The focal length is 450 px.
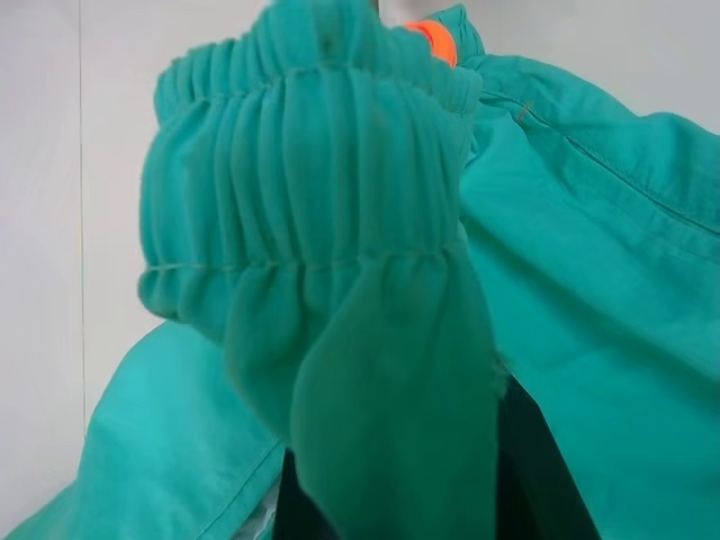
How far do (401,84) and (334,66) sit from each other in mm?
11

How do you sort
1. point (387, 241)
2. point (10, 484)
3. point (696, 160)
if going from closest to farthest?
point (387, 241) < point (696, 160) < point (10, 484)

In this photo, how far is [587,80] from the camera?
207 mm

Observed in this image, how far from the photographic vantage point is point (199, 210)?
6.7 cm

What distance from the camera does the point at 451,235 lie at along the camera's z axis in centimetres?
6.7

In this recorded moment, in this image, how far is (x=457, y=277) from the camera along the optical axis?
0.213 feet

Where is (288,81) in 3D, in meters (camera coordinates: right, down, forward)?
(-0.010, -0.028, 0.064)

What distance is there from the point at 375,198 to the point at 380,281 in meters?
0.01

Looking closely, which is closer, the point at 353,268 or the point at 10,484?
the point at 353,268

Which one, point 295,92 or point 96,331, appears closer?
point 295,92

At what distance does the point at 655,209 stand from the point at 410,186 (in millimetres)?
152

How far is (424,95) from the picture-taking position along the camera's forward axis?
0.07m

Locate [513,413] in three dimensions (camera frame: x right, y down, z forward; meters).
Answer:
(0.023, 0.022, 0.066)

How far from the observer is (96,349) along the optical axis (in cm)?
27.7

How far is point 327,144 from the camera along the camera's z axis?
0.06m

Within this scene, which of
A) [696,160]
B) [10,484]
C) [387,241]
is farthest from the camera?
[10,484]

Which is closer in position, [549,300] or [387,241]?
[387,241]

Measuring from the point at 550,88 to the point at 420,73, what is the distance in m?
0.15

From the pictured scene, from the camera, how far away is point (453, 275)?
6.5 cm

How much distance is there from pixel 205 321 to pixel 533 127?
6.92 inches

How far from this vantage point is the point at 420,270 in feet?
0.20

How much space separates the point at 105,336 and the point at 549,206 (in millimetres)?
267

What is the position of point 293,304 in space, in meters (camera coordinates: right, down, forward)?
(-0.010, 0.005, 0.064)
